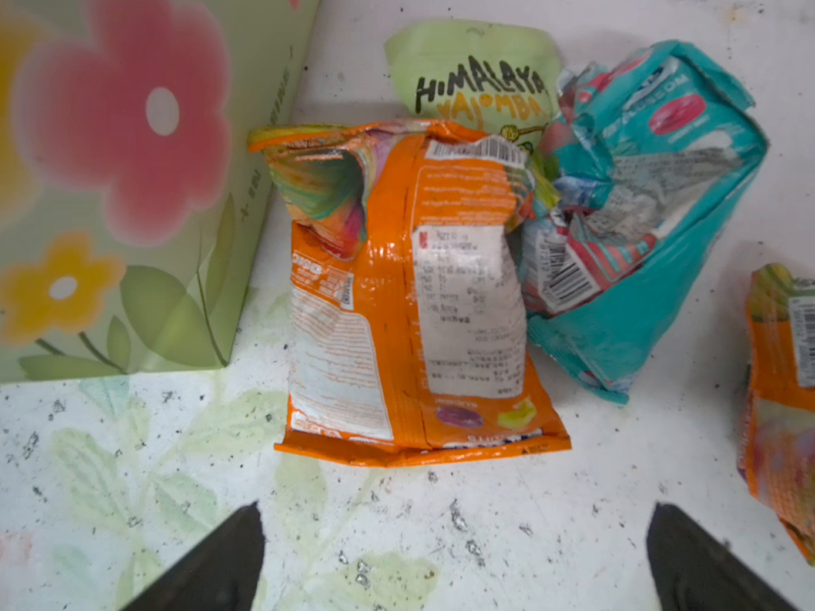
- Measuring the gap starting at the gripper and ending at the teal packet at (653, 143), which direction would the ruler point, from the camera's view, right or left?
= right
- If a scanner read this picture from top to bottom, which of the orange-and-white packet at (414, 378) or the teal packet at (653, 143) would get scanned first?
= the teal packet
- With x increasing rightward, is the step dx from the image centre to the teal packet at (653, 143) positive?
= yes
